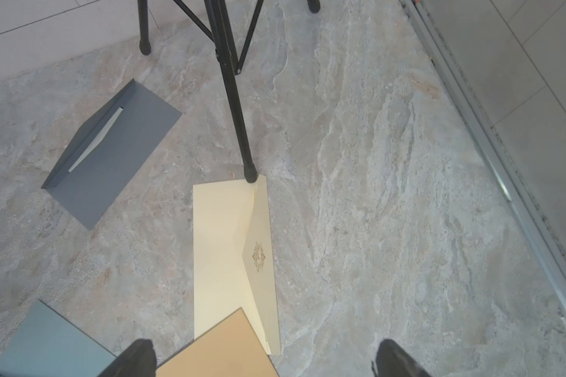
Prompt: A person stands across from the camera looking straight at it. To that person, is the cream envelope seen at <233, 253> on the left or right side of the dark grey envelope seen at <87, 188>?
Response: Left

Prompt: Suppose the frame gets spun around a half turn. Would the dark grey envelope seen at <87, 188> then be to the right or left of the cream envelope seen at <233, 253>?
Response: Right

